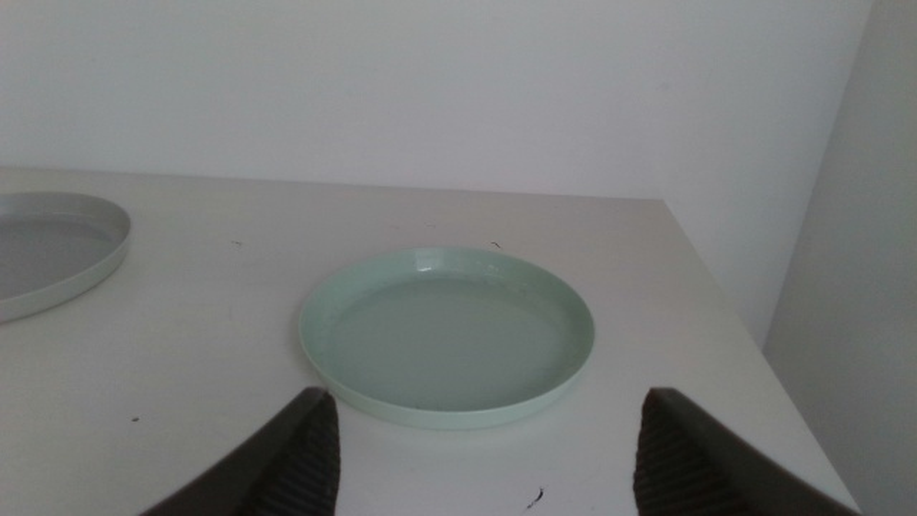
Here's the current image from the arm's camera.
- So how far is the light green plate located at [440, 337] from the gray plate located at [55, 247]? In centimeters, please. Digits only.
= 31.7
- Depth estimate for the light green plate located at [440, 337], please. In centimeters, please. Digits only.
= 42.3
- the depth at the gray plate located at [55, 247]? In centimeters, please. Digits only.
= 50.4
